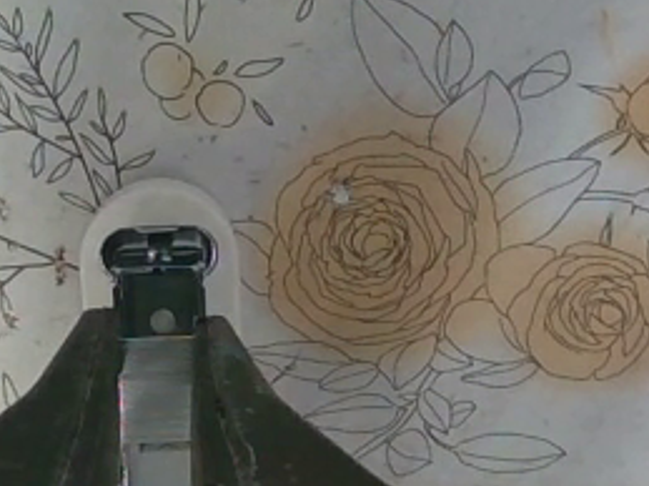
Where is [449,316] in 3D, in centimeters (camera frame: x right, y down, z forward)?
(2.2, 1.3, 18.4)

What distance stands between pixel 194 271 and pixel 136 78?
3.7cm

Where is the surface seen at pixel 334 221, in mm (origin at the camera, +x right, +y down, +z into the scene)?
(1, -4, 175)

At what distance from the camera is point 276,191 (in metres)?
0.17

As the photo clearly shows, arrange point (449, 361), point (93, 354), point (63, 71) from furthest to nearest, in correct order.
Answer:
point (449, 361) > point (63, 71) > point (93, 354)

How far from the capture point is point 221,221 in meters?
0.17

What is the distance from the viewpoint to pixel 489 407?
0.19 meters

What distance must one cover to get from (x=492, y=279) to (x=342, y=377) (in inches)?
1.27

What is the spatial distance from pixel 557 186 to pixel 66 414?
0.353 feet

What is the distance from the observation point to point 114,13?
0.523 ft

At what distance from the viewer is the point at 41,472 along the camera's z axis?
8.4 centimetres

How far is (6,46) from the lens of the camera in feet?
0.52

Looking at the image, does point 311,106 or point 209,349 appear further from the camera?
point 311,106

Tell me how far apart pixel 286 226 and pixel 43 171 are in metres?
0.04

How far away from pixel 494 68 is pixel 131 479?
9.1 cm

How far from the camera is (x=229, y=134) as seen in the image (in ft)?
0.55

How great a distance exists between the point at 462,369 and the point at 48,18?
0.319 ft

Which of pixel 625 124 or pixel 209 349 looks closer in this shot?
pixel 209 349

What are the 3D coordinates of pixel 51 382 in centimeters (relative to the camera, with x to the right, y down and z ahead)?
(-3.1, 1.6, 11.0)

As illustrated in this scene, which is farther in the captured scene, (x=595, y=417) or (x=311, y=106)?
(x=595, y=417)

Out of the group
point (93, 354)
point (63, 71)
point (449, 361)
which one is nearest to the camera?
point (93, 354)

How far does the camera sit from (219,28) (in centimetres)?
16.3

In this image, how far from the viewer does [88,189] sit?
16.7 centimetres
